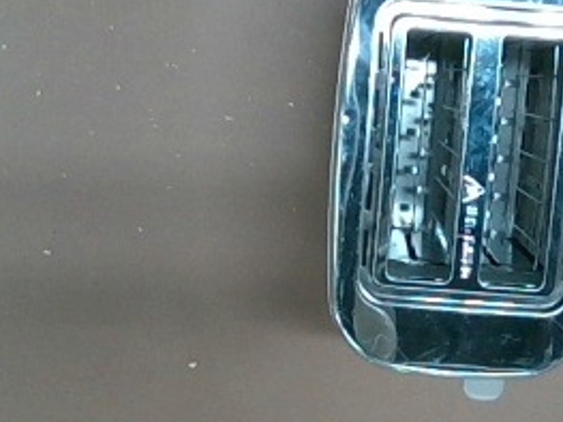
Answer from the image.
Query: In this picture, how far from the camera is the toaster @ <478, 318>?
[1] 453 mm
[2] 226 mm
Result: 1
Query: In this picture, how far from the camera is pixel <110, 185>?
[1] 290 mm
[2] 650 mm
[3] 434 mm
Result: 2
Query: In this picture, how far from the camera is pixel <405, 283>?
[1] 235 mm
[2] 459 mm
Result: 2
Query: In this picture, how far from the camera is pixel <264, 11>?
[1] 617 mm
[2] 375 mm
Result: 1
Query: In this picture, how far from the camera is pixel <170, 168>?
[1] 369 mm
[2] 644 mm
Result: 2
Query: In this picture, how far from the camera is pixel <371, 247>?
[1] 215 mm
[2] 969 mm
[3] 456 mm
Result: 3
